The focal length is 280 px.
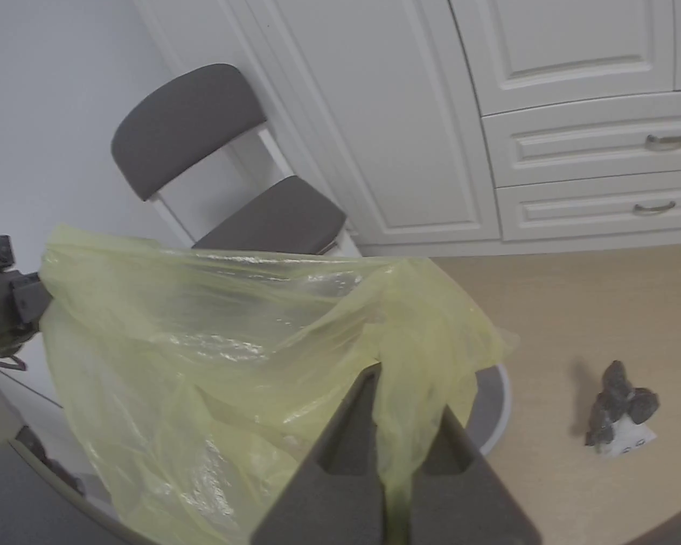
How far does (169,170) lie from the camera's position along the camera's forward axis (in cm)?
61.9

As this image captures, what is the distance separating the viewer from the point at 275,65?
0.544m

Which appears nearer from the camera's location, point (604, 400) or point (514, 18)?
point (514, 18)

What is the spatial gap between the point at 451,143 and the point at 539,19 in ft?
1.003

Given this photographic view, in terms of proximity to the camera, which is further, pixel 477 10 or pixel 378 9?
pixel 378 9

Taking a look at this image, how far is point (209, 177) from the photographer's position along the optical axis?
104.9 centimetres

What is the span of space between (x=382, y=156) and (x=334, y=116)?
0.499ft

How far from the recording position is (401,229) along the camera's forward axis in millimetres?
826

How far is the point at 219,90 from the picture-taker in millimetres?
572

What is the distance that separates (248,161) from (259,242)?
467 mm

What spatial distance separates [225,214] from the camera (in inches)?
44.19

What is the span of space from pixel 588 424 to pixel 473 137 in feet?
2.108

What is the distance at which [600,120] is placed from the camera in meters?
0.330

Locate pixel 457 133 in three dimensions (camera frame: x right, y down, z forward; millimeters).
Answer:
(243, -289, 504)

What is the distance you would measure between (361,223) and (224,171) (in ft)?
2.148

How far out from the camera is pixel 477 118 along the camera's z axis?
1.501 ft

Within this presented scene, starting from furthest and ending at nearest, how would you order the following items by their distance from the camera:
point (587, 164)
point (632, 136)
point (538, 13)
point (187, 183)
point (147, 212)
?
point (187, 183), point (147, 212), point (587, 164), point (632, 136), point (538, 13)

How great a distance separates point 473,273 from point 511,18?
2.133 feet

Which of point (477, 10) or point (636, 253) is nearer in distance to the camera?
point (477, 10)

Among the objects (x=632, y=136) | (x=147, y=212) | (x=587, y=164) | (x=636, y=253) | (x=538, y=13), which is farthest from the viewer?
(x=147, y=212)

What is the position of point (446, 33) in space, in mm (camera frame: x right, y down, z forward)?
(173, -414, 353)

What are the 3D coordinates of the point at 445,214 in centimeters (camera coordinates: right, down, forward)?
(28.2, -15.1, 70.2)

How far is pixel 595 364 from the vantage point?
17.58 inches
